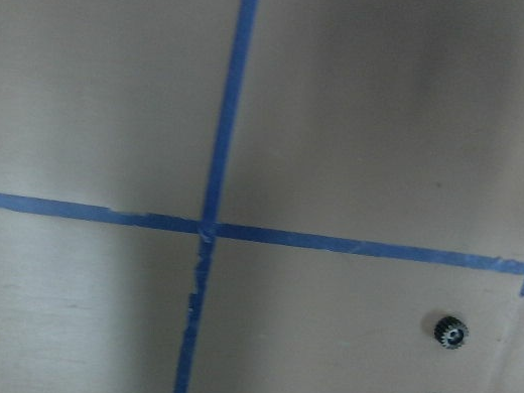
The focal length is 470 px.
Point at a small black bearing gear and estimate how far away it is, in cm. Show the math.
Location: (450, 333)
Endpoints: (441, 344), (460, 322)
Apparent size = √((460 - 441)² + (344 - 322)²) = 29 px
Actual size ≈ 2.0 cm
Distance = focal length × actual size / apparent size = 470 × 2.0 / 29 = 32.4 cm
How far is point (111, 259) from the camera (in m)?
0.293
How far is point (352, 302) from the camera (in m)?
0.317
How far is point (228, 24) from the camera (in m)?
0.261
